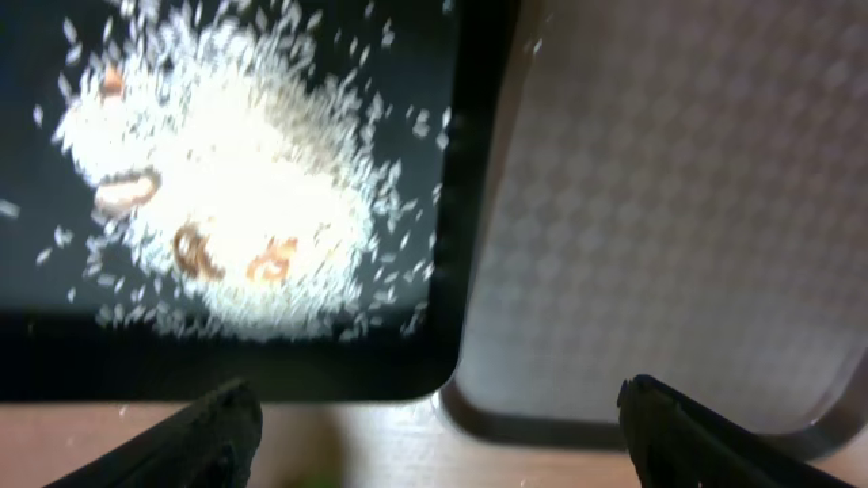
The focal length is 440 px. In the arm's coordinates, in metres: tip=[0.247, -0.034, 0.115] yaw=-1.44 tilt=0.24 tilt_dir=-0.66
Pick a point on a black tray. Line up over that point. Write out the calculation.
Black tray: pixel (68, 359)
Where the gripper would land: (392, 241)
Gap right in the image ≈ -0.143 m
Gap up in the image ≈ -0.046 m
Image right, in the arm's axes = (cos(yaw), sin(yaw)) = (cos(-1.44), sin(-1.44)) = (0.130, -0.991)
Image up, in the arm's axes = (-sin(yaw), cos(yaw)) = (0.991, 0.130)
Move = gap right · image right + gap up · image up = -0.143 · (0.130, -0.991) + (-0.046) · (0.991, 0.130) = (-0.064, 0.136) m
New position = tip + move = (0.247, -0.034) + (-0.064, 0.136) = (0.183, 0.102) m
Distance to move = √((-0.064)² + 0.136²) = 0.150 m
Lined up before moving (within 0.02 m)? 0.150 ≥ 0.02, so no
